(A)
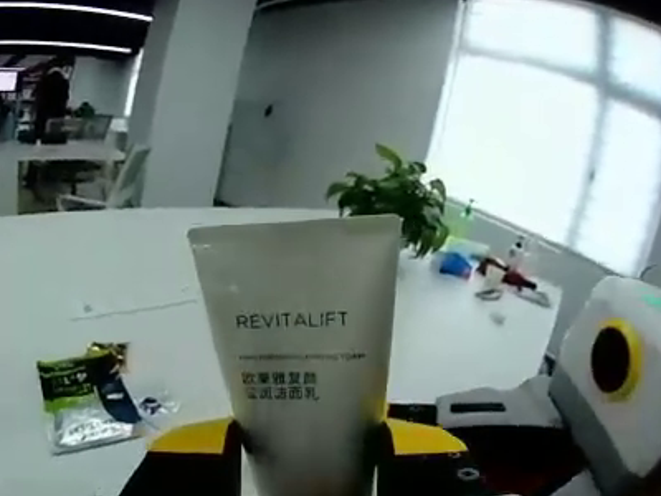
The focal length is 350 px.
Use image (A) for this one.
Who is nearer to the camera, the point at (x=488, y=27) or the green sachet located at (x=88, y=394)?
the green sachet located at (x=88, y=394)
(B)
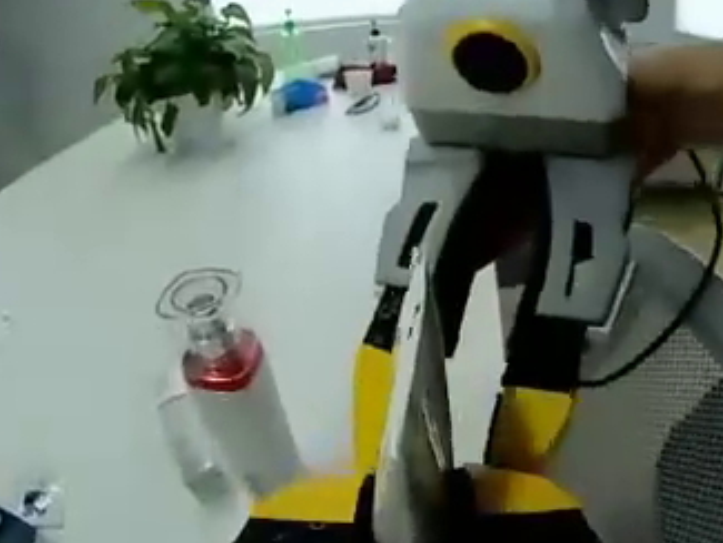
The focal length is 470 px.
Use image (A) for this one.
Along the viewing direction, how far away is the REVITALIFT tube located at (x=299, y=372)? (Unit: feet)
0.3ft
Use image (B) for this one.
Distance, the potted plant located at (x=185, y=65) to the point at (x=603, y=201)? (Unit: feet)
2.9ft
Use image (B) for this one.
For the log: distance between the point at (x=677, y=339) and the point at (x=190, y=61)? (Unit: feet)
3.0ft
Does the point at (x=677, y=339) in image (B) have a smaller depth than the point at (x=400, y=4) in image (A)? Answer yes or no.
yes
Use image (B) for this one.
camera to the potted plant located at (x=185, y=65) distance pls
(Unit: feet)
2.7ft
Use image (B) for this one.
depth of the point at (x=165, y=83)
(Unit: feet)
2.7ft
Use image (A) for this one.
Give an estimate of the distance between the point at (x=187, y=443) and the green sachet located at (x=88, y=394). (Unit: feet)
1.2ft
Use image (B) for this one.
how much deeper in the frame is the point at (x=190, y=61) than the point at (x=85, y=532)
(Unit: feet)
1.8ft
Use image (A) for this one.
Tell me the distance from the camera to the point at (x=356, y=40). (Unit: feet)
9.2ft
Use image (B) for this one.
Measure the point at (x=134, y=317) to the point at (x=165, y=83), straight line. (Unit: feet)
1.8ft
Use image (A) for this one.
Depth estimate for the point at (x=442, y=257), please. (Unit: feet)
4.1ft
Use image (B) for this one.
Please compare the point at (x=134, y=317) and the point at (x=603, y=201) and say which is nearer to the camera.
the point at (x=603, y=201)
